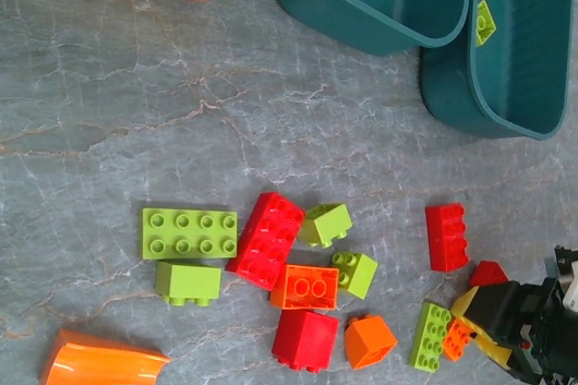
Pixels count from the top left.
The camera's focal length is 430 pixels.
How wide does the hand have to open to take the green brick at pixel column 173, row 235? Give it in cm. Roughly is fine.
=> 3 cm
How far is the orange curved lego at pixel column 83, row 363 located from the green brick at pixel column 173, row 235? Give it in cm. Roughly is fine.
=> 9 cm
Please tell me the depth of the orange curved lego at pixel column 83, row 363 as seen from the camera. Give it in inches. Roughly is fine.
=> 9 in
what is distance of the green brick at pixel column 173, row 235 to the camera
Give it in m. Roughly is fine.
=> 0.27 m
